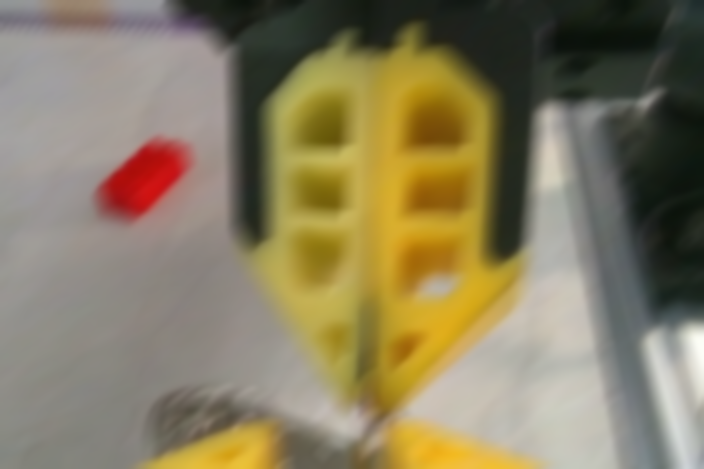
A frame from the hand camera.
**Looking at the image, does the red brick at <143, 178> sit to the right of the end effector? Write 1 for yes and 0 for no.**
0

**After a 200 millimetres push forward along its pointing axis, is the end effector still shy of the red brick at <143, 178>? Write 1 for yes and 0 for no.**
1

